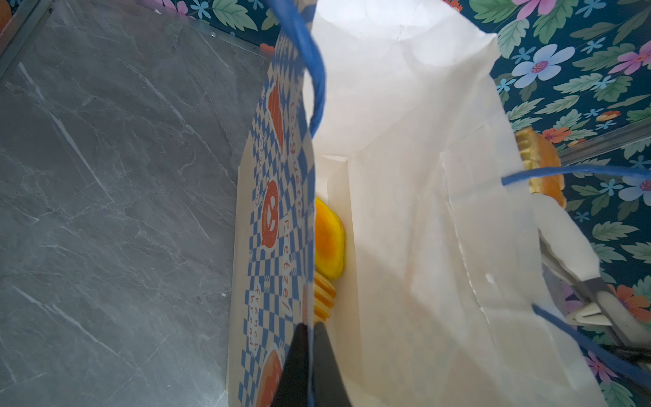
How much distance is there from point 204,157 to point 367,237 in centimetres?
25.8

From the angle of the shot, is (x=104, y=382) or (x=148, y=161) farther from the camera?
(x=148, y=161)

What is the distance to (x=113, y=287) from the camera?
0.26m

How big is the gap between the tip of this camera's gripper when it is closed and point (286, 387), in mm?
33

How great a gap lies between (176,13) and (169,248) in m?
0.38

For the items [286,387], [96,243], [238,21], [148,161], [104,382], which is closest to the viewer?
[286,387]

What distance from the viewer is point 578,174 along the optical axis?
2.100 ft

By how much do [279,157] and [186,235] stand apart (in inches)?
9.66

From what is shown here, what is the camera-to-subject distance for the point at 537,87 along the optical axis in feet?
1.59

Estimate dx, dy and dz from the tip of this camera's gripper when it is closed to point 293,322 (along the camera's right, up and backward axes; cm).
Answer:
(-0.8, 0.4, -0.3)

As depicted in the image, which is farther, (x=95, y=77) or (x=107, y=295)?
(x=95, y=77)

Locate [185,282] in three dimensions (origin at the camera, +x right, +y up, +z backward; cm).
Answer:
(-16.3, -9.2, -28.7)

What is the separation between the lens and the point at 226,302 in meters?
0.30

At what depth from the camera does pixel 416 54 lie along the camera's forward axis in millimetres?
161

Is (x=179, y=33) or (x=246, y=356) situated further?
(x=179, y=33)

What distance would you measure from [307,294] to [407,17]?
6.28 inches

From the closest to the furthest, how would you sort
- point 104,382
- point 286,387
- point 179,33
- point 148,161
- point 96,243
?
point 286,387 < point 104,382 < point 96,243 < point 148,161 < point 179,33

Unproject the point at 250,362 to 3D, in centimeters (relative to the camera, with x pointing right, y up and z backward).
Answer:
(-4.8, -11.0, -16.9)

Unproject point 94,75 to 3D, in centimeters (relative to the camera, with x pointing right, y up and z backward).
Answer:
(-30.6, 16.9, -31.4)

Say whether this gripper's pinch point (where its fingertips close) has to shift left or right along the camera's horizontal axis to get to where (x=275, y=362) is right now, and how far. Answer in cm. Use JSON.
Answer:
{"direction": "left", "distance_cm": 2.0}

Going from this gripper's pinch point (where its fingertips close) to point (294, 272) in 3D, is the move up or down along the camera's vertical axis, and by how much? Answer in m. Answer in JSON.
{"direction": "up", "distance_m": 0.023}

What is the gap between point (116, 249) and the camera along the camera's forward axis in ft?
0.89

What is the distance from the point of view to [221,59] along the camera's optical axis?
39.6 cm

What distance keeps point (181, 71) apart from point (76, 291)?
1.031 feet

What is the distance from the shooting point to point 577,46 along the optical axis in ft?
1.32

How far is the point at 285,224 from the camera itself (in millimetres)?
111

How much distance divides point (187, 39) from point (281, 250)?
437mm
